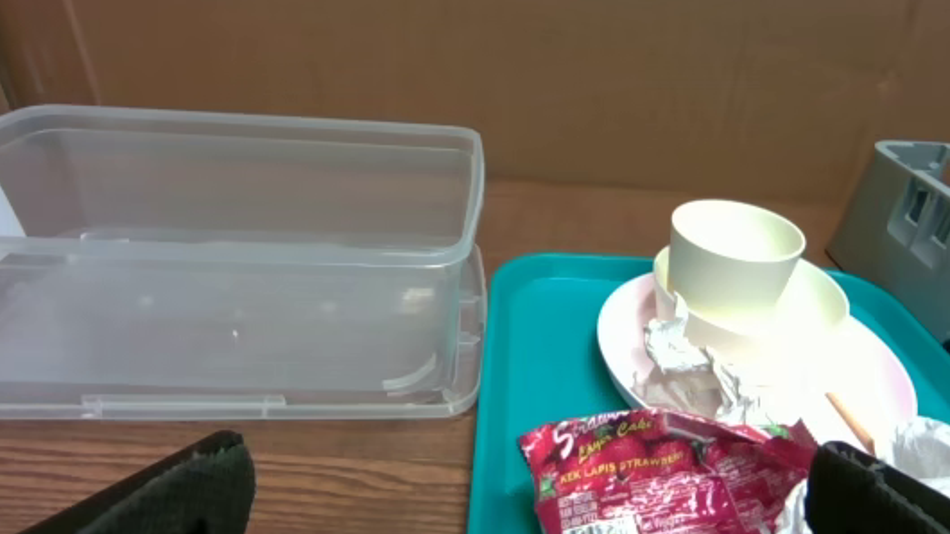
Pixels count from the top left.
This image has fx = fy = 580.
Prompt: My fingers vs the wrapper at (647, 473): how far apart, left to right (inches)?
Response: Should be 2.1 in right.

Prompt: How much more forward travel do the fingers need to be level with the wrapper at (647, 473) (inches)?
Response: Close to 4.9 in.

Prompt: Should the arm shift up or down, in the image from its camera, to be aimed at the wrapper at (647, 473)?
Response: Head down to aim at the wrapper at (647, 473).

